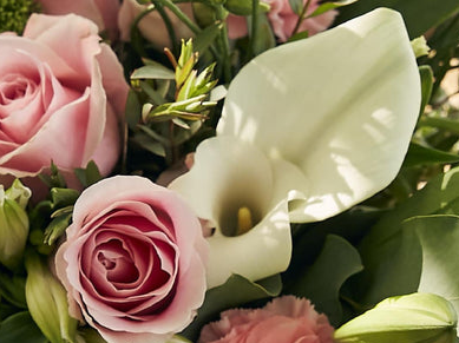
Operator: What's the z-distance of the white calla lily near [303, 139] from the camera?
(A) 31.8 cm (B) 60.3 cm
Robot: (B) 60.3 cm
Operator: How far away from the viewer does the surface at [28, 165] sit?
(A) 33.0 cm (B) 10.2 cm (C) 18.4 cm (D) 59.2 cm
Robot: (D) 59.2 cm
Operator: I'm wondering how far the white calla lily near [303, 139] is from the surface at [28, 165].
(A) 9.7 cm (B) 3.3 cm (C) 2.0 cm (D) 5.7 cm
Robot: (A) 9.7 cm
Operator: how far away is the surface at [260, 302] from the camera in this shot
(A) 30.5 cm (B) 61.0 cm
Robot: (B) 61.0 cm
